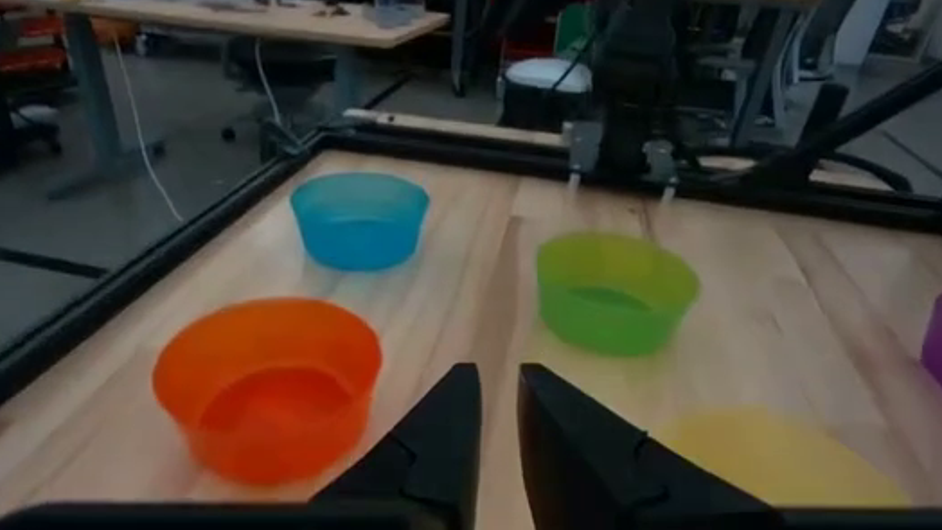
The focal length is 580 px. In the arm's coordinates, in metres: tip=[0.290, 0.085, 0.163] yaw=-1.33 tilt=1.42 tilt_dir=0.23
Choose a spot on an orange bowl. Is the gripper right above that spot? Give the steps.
Orange bowl: pixel (266, 383)
Where the gripper would land: below the picture
Gap right in the picture: about -0.122 m
Gap up in the picture: about 0.211 m
Picture right, in the arm's axes = (cos(yaw), sin(yaw)) = (cos(-1.33), sin(-1.33)) = (0.238, -0.971)
Picture up, in the arm's axes = (-sin(yaw), cos(yaw)) = (0.971, 0.238)
Move = gap right * picture right + gap up * picture up = -0.122 * (0.238, -0.971) + 0.211 * (0.971, 0.238) = (0.176, 0.169) m
Goal = tip + move = (0.290, 0.085) + (0.176, 0.169) = (0.466, 0.254) m
Length of the move = sqrt(0.176^2 + 0.169^2) = 0.244 m
Lined up (within 0.02 m)? 0.244 >= 0.02, so no
